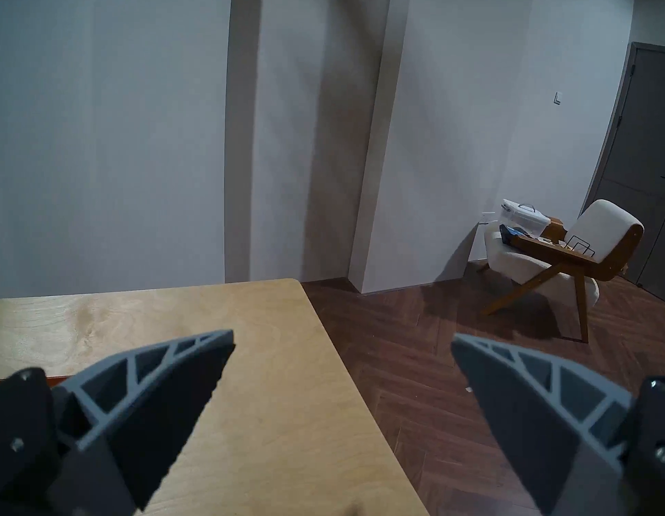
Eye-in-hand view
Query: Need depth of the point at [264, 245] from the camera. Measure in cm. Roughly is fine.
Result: 184 centimeters, roughly.
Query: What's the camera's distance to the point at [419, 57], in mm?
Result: The point at [419, 57] sits about 1515 millimeters away.
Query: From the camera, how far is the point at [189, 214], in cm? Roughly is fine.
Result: I'd say 141 centimeters.
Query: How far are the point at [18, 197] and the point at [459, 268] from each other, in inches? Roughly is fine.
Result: They're about 100 inches apart.
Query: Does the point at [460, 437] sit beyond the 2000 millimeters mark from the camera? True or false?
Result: false
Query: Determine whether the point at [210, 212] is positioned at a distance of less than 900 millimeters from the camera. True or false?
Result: false
